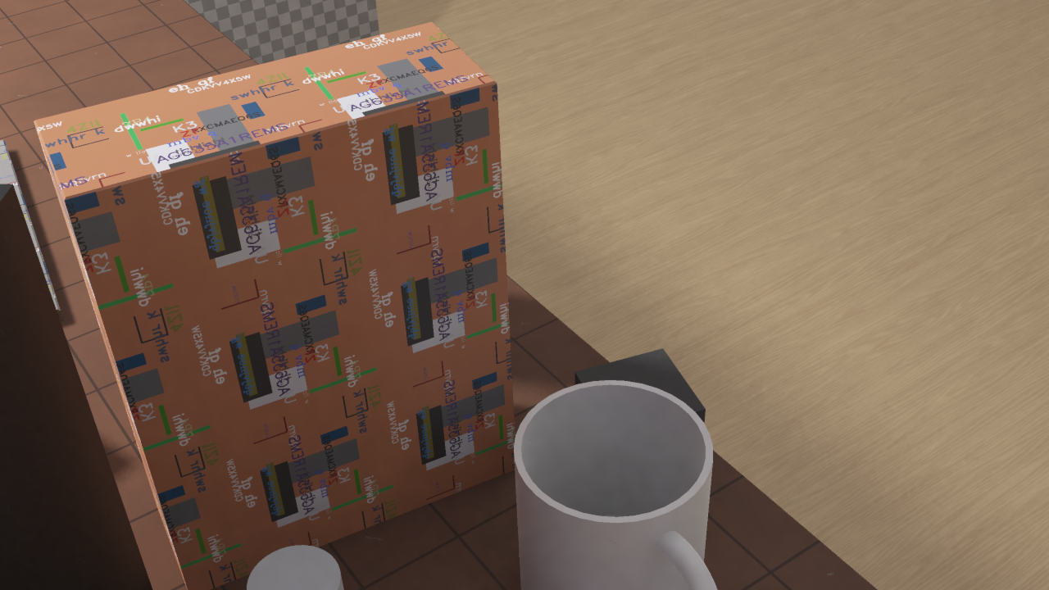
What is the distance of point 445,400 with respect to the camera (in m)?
0.55

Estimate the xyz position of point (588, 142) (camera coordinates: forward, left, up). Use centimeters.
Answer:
(231.4, -12.0, 29.0)

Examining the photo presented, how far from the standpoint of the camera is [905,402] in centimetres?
172.8

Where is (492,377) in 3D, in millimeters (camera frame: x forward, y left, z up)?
(559, 14, -38)

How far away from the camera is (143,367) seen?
467 mm

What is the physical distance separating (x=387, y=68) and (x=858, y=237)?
168.0cm

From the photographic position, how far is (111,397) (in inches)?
25.74

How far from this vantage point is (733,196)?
2.15m

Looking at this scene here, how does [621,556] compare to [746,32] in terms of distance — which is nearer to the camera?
[621,556]

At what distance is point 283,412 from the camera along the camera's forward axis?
0.51 m

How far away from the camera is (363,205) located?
0.47m

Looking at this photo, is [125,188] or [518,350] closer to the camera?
[125,188]

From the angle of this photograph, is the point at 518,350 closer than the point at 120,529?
No

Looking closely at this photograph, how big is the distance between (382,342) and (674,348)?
4.436ft

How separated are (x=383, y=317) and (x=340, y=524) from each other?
116mm

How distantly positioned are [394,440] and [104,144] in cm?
18.8

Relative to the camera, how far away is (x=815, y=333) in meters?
1.85

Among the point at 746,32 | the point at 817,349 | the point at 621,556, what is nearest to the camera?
the point at 621,556

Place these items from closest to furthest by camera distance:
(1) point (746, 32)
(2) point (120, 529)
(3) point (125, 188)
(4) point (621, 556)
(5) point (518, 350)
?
(3) point (125, 188) → (4) point (621, 556) → (2) point (120, 529) → (5) point (518, 350) → (1) point (746, 32)

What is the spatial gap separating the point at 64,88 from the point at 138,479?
1.444 ft

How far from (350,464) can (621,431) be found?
0.401 feet

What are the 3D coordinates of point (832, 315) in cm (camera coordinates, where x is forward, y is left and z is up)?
(188.5, -47.6, -3.2)

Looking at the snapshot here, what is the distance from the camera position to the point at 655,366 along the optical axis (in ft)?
1.93
